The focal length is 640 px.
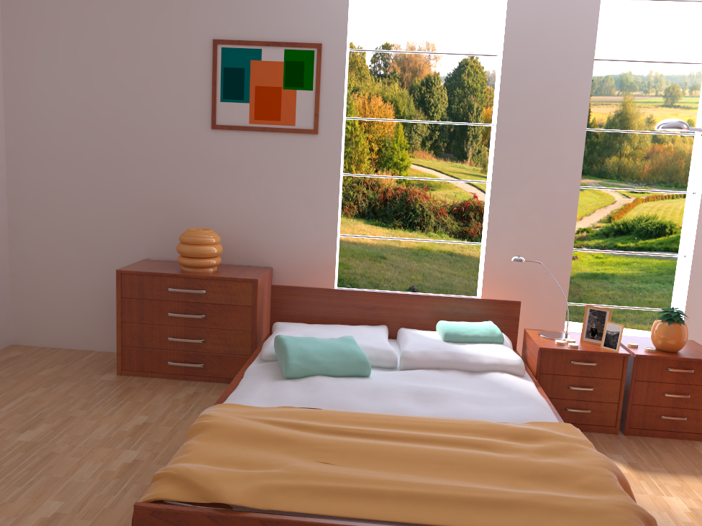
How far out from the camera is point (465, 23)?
562 centimetres

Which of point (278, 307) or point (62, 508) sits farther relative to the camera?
point (278, 307)

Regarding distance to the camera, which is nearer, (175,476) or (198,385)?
(175,476)

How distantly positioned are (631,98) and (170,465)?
16.2ft

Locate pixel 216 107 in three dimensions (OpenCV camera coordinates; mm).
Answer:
(-801, -929, 3803)

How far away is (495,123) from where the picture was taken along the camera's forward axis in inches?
148

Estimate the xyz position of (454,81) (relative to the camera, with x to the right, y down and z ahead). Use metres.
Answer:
(0.92, -1.62, 5.70)

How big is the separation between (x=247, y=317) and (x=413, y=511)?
1.95m

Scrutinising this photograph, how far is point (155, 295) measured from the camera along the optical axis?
11.8 feet

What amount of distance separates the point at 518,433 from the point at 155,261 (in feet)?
8.27

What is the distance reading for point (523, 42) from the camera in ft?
11.9

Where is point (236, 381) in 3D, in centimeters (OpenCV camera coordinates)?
(-52, 54, 288)

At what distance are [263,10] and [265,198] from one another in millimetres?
1088

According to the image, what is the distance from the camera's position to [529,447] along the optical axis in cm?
220

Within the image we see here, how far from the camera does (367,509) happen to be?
1813 mm

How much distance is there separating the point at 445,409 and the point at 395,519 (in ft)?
2.81

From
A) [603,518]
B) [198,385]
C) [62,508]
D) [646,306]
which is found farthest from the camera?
[646,306]

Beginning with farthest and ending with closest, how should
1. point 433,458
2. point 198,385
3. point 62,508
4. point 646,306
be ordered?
point 646,306
point 198,385
point 62,508
point 433,458

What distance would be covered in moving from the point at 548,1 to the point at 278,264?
85.2 inches

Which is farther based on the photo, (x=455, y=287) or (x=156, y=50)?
(x=455, y=287)

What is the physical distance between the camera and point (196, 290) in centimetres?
354

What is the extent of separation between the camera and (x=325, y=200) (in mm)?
3846

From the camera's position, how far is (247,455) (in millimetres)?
2063
